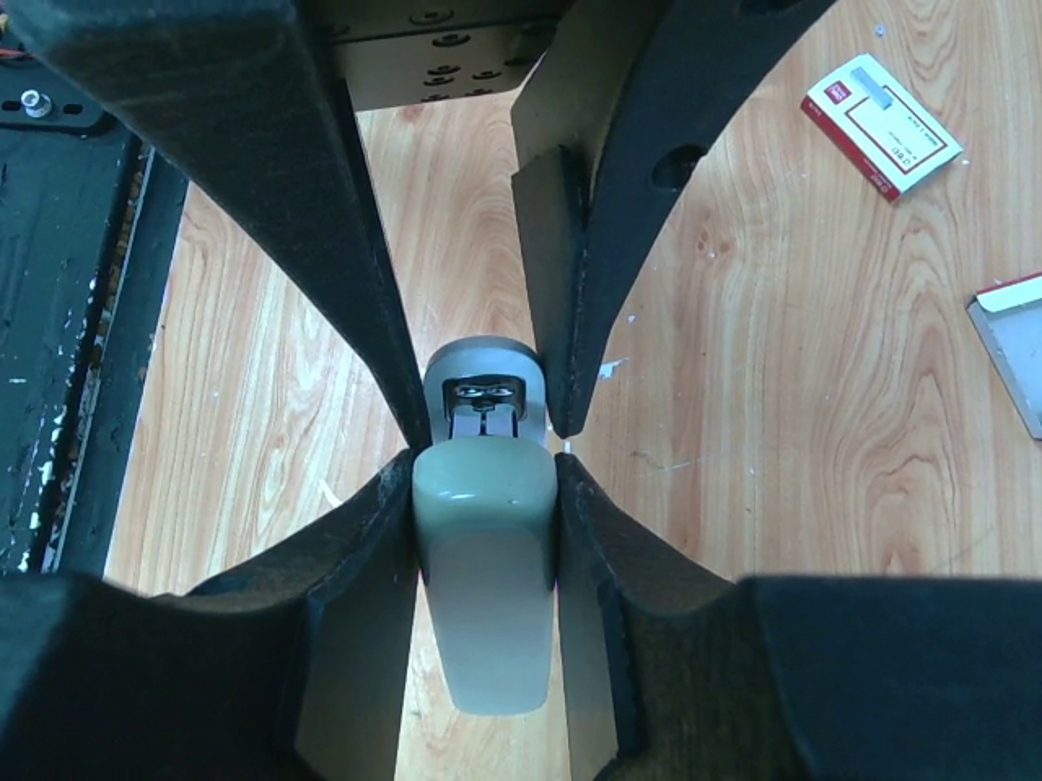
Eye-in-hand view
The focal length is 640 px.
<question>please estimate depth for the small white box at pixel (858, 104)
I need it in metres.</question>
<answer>about 0.306 m</answer>
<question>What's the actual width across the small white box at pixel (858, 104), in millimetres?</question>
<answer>about 41 mm</answer>
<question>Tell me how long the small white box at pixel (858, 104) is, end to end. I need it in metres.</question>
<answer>about 0.069 m</answer>
